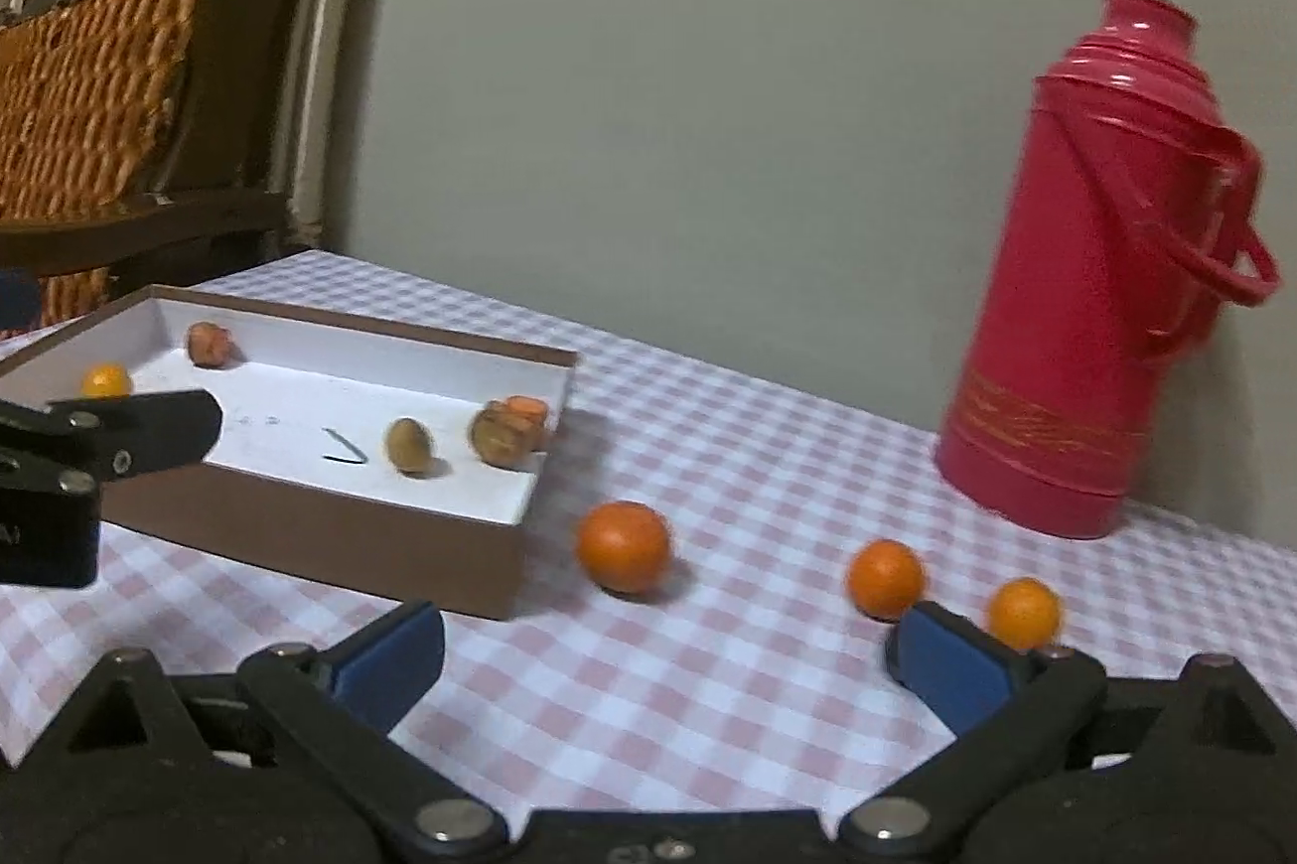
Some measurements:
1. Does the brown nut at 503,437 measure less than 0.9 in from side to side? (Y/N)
N
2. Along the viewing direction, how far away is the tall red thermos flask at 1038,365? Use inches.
Roughly 16.6 in from the viewpoint.
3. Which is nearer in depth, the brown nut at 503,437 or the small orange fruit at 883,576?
The small orange fruit is nearer the lens.
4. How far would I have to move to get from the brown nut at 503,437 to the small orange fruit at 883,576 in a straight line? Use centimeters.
Around 20.5 cm, point to point.
